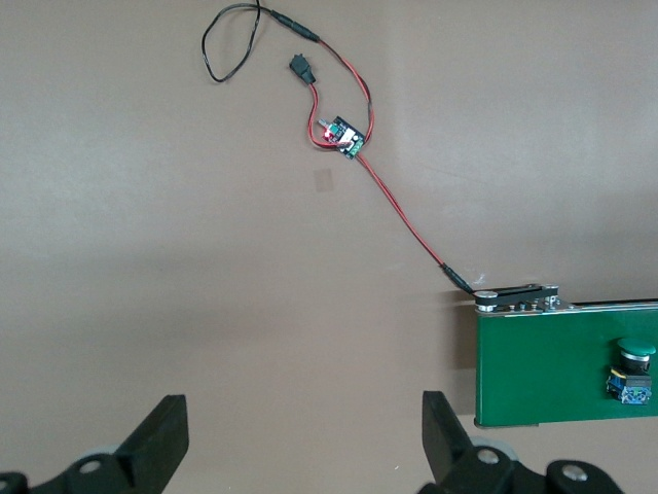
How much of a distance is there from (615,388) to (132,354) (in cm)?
64.8

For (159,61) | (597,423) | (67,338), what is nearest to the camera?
(159,61)

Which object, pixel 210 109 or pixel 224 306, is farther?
pixel 224 306

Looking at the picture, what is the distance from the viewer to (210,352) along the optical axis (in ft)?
1.835

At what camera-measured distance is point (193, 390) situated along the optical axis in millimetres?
565

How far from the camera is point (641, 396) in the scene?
506mm

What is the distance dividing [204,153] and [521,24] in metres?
0.450

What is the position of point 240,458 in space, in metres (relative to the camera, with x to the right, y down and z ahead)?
(-0.136, 0.305, 0.583)

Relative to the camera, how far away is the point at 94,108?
0.509m

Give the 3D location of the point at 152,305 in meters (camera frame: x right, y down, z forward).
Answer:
(-0.247, 0.074, 0.547)

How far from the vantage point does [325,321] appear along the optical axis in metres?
0.561

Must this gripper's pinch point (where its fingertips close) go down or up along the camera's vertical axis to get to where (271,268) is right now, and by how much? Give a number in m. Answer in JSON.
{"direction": "up", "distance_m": 0.040}

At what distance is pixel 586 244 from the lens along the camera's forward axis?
0.562 metres

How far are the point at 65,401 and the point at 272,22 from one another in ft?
1.941

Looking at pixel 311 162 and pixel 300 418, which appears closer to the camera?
pixel 311 162

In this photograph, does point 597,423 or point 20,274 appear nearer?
point 20,274

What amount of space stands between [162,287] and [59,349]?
172 millimetres

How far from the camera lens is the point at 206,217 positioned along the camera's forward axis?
0.534 m

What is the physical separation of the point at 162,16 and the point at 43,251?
1.131 feet

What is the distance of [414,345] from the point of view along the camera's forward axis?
0.572 meters

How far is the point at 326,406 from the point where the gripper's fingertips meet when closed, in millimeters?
444

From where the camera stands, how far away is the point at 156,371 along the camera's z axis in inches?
22.02

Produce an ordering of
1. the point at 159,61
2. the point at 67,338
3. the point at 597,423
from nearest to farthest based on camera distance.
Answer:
the point at 159,61
the point at 67,338
the point at 597,423

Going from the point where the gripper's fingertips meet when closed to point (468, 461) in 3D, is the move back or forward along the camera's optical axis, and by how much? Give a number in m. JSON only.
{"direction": "back", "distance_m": 0.060}

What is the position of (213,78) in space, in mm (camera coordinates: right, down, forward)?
(-153, -222, 509)

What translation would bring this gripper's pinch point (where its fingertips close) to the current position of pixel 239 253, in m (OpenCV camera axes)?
(-0.116, -0.059, 0.378)

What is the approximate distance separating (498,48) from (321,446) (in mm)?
605
